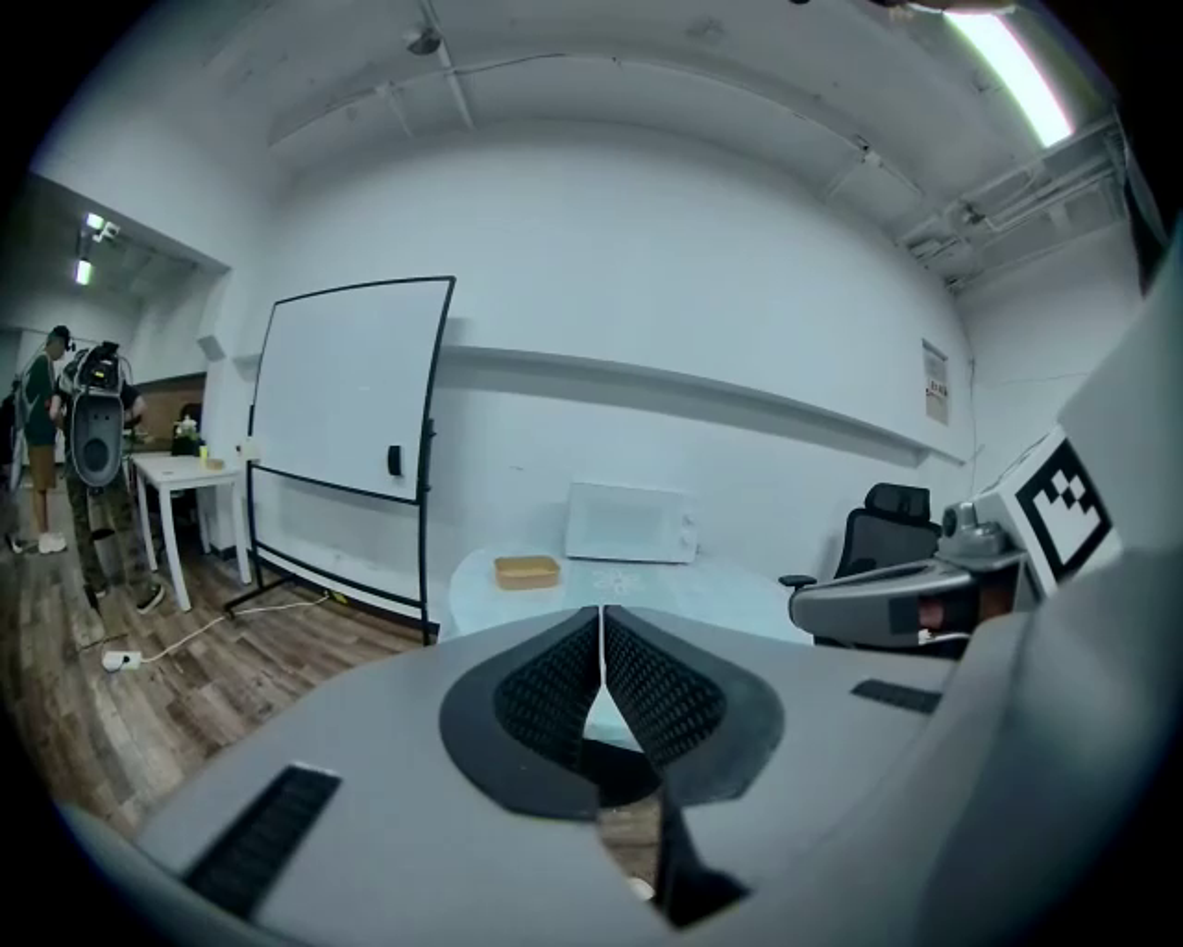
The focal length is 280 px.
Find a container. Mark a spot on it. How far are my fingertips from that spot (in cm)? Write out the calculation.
Where the fingertips would meet: pixel (614, 600), depth ≈ 11.0 cm
Container: pixel (525, 574), depth ≈ 66.5 cm
Forward = object depth - fingertip depth = 66.5 - 11.0 = 55.5 cm
Right of the fingertips ≈ -18.1 cm
Down from the fingertips ≈ 20.3 cm
Distance = √(forward² + right² + down²) = √(55.5² + (-18.1)² + 20.3²) = 61.8 cm
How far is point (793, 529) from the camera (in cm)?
128.1
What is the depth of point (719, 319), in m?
1.067
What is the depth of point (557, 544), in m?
1.001
